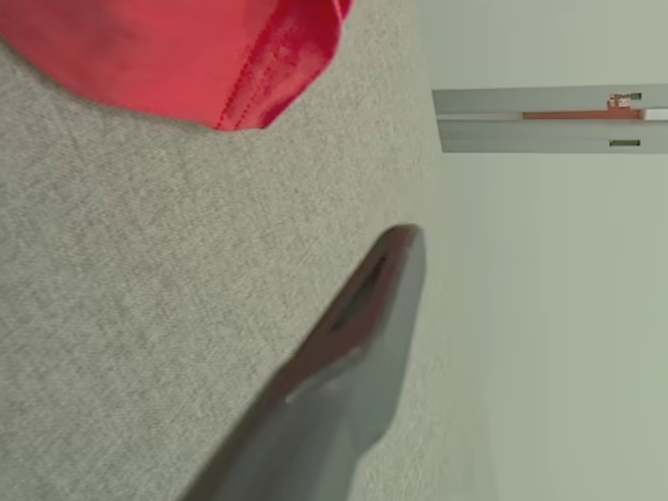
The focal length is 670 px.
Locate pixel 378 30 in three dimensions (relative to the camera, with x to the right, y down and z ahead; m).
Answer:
(0.020, -0.101, 0.311)

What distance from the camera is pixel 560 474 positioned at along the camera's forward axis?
0.995m

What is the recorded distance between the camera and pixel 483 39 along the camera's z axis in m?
0.700

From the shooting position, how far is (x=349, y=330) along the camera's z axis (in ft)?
0.293

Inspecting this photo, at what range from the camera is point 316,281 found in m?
0.267

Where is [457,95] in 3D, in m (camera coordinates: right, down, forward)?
(0.137, -0.176, 0.747)

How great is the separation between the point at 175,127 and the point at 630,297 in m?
0.723

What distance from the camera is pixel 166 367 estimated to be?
20.2cm

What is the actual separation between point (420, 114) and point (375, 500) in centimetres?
19.6

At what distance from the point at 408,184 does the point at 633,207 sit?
0.483m

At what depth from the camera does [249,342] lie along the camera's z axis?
9.15 inches

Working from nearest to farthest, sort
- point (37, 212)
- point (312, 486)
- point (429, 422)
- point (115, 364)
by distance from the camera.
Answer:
1. point (312, 486)
2. point (37, 212)
3. point (115, 364)
4. point (429, 422)

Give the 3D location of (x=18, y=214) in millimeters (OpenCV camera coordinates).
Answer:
(-64, -8, 163)

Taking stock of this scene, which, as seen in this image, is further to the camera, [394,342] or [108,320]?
[108,320]

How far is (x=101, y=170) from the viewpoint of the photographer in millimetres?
180

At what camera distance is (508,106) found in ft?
2.388

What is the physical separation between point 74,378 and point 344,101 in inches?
5.95

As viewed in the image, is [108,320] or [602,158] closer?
[108,320]

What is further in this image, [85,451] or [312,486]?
[85,451]

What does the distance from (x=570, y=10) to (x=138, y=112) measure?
22.84 inches

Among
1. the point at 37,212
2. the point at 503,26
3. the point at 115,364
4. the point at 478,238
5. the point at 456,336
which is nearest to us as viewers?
the point at 37,212

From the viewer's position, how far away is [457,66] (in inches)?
28.67

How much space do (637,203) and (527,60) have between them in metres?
0.210
